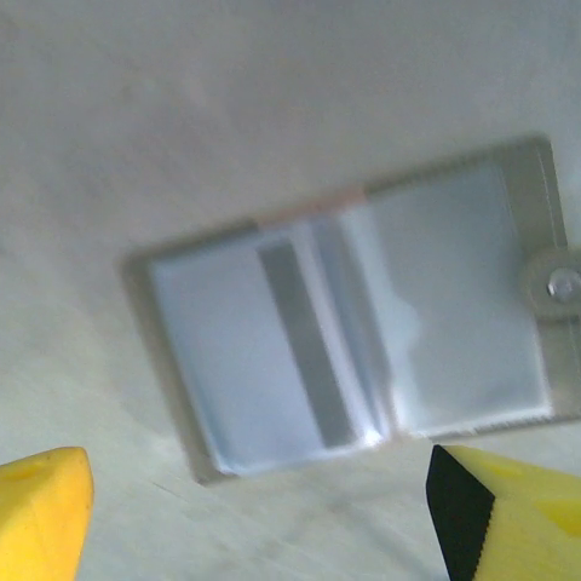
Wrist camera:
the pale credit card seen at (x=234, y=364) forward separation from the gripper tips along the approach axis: 9.7 centimetres
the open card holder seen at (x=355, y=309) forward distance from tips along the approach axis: 9.7 centimetres
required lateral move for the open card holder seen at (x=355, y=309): Right
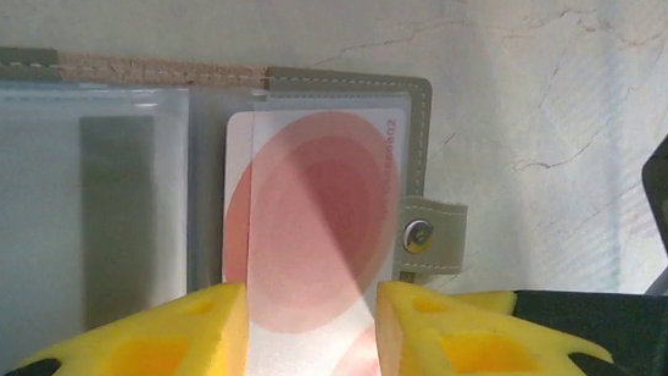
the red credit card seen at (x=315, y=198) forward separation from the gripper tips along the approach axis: 2.6 centimetres
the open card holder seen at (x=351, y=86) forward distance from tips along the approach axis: 5.7 centimetres
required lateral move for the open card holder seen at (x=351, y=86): Right
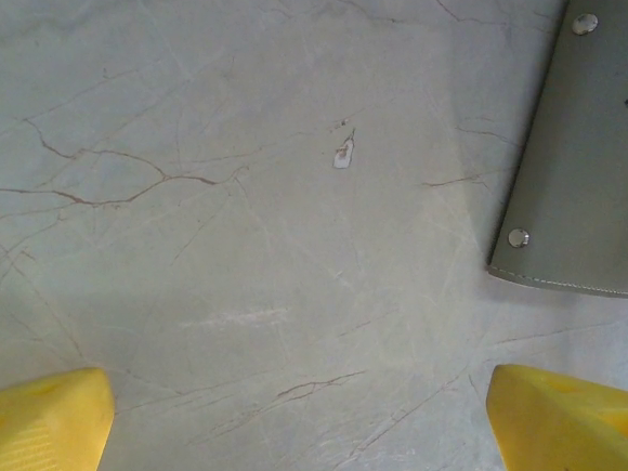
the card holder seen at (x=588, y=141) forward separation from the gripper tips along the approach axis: 7.3 centimetres
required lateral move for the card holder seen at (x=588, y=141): Right
